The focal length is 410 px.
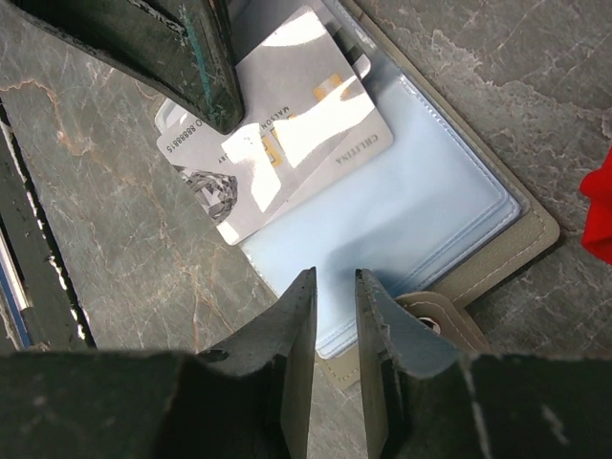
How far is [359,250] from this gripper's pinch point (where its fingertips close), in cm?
1.4

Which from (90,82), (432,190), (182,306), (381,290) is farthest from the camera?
(90,82)

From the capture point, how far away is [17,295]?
296 mm

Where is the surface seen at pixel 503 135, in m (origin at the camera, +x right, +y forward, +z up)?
(0.064, 0.129, 0.031)

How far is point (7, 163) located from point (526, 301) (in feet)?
1.053

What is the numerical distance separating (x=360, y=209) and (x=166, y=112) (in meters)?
0.098

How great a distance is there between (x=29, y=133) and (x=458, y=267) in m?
0.274

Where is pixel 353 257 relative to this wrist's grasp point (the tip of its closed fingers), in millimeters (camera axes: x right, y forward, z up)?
(7, 5, 7)

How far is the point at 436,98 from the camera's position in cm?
13.8

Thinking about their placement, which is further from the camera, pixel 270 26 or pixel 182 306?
pixel 182 306

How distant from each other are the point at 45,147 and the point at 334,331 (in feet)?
0.719

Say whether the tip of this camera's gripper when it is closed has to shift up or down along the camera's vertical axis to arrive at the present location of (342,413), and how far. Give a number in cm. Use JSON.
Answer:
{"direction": "down", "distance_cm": 5.9}

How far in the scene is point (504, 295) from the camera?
0.132 metres

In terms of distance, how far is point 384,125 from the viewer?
142mm

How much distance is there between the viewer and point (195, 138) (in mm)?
174

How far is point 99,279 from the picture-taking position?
0.814ft

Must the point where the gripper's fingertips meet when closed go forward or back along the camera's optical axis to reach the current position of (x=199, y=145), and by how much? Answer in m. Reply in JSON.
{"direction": "forward", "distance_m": 0.025}

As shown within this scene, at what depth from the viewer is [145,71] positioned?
5.84 inches

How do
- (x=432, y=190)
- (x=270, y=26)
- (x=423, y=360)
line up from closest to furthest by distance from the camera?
(x=423, y=360) < (x=432, y=190) < (x=270, y=26)

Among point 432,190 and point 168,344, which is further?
point 168,344

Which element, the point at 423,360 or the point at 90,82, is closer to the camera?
the point at 423,360

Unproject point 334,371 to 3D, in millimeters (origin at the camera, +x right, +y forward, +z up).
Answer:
(12, 168, -58)

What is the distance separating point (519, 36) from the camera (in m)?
0.124

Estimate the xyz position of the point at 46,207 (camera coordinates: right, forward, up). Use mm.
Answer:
(-161, 271, 14)

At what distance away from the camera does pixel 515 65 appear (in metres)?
0.125

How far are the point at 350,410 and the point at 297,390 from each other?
0.308 feet

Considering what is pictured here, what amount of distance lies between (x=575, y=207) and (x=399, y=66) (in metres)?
0.074
